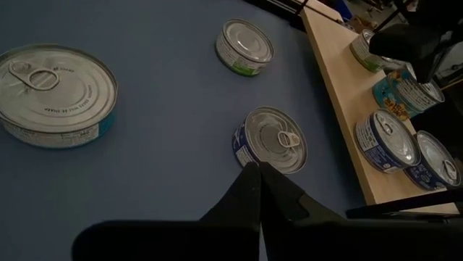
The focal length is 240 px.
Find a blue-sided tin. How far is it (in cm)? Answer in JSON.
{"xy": [273, 140], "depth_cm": 26.5}
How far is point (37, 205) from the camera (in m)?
0.166
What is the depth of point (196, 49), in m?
0.324
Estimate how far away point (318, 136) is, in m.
0.356
